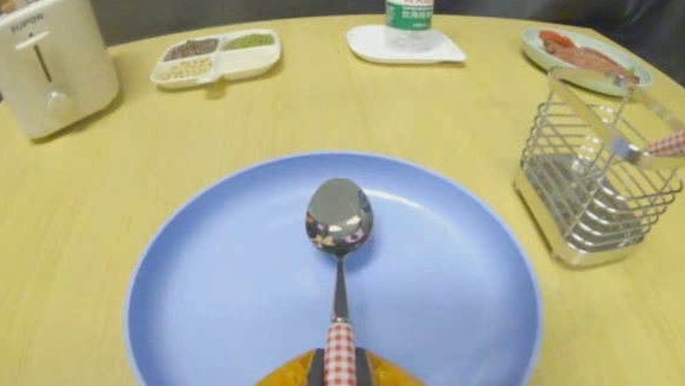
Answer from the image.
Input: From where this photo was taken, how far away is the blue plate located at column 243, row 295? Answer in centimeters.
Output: 19.9 centimeters
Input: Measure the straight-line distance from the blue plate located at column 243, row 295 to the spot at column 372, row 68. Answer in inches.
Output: 13.5 inches
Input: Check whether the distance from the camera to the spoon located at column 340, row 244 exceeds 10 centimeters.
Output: Yes
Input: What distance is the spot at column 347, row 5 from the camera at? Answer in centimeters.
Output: 64.6 centimeters
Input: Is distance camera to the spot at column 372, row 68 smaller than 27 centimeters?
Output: No
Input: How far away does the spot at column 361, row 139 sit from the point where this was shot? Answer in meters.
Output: 0.322 meters
